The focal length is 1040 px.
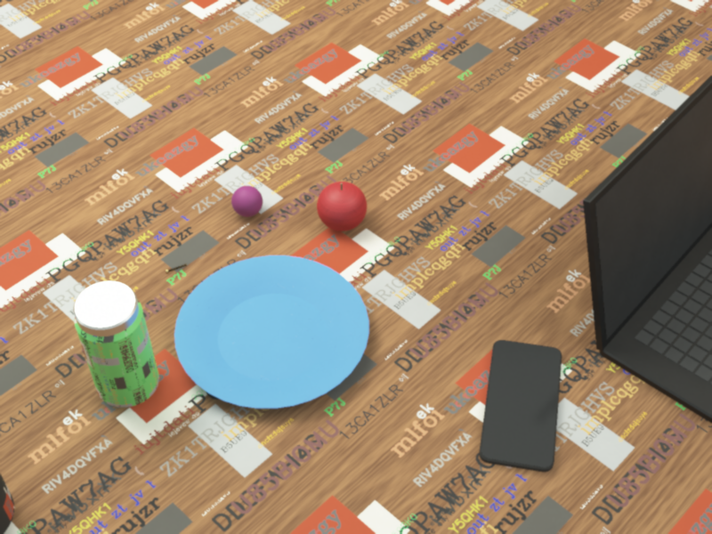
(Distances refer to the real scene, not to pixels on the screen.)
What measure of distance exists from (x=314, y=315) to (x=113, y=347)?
25.7 centimetres

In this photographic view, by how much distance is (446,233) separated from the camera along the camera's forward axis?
4.288ft

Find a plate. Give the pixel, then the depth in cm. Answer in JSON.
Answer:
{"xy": [271, 331], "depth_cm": 120.0}

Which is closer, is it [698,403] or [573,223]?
[698,403]

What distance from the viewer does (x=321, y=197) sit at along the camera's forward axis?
1284mm

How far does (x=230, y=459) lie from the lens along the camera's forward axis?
1.09m

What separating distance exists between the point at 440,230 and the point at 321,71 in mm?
357

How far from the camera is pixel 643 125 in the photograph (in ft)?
4.73

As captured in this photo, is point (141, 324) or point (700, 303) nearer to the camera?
point (141, 324)

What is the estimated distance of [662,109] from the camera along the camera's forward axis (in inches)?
57.64

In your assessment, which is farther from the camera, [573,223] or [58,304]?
[573,223]

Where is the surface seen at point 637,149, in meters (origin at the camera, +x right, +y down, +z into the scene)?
(0.297, -0.124, 1.098)

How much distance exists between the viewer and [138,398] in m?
1.12

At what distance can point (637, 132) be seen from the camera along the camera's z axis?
1.43m

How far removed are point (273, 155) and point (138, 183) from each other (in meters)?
0.18

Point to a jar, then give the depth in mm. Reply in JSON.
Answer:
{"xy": [116, 343], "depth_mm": 1049}

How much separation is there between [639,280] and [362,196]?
346mm

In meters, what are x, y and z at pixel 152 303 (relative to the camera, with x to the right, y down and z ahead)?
(-0.241, 0.044, 1.234)

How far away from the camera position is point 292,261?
4.111 ft
